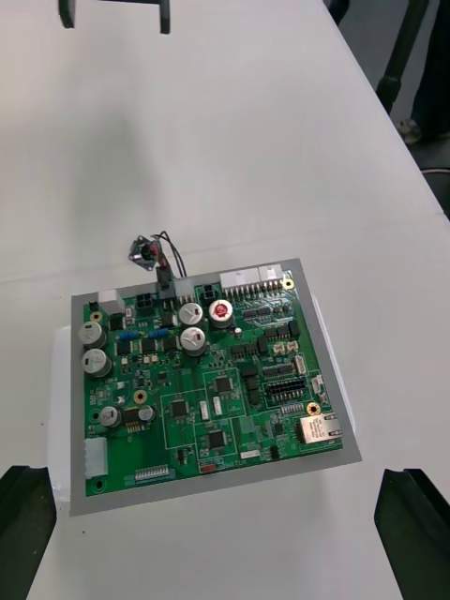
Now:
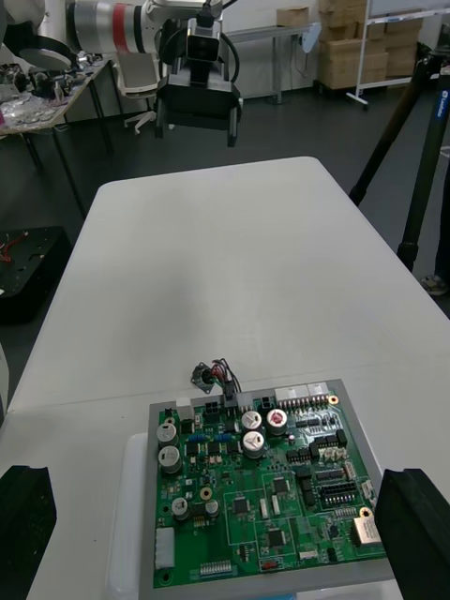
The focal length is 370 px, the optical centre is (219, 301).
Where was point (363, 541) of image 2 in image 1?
[308, 441]
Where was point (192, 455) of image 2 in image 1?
[124, 354]
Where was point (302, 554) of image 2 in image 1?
[243, 454]
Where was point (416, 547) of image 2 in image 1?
on the gripper
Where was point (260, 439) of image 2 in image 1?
[200, 336]
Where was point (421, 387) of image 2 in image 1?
[384, 255]
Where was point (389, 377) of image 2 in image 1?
[352, 244]
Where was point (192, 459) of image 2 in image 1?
[124, 360]
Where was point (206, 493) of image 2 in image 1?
[140, 396]
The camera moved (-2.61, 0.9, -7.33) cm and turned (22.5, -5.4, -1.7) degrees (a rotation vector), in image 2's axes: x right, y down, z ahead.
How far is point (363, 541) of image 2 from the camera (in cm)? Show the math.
Match in image 1: (308, 441)
Lens distortion: small
With the camera's turn undone = (308, 441) rotated by (-22.5, 5.4, 1.7) degrees = (370, 663)
Shift in y = 663 − 541 = 122 px
Pixels from centre = 663 − 301 = 362 px
Depth = (focal length × move down − pixels from centre × move ahead) ÷ shift = (370 × 0.9 − 362 × (-7.33)) ÷ 122 = (333 − (-2653.46)) ÷ 122 = 2986.46 ÷ 122 = 24.5 cm
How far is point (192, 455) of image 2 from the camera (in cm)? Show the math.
Match in image 1: (124, 354)
Lens distortion: small
With the camera's turn undone = (124, 354) rotated by (-22.5, 5.4, 1.7) degrees = (146, 514)
Shift in y = 514 − 455 = 59 px
Pixels from centre = 514 − 301 = 213 px
Depth = (focal length × move down − pixels from centre × move ahead) ÷ shift = (370 × 0.9 − 213 × (-7.33)) ÷ 59 = (333 − (-1561.29)) ÷ 59 = 1894.29 ÷ 59 = 32.1 cm
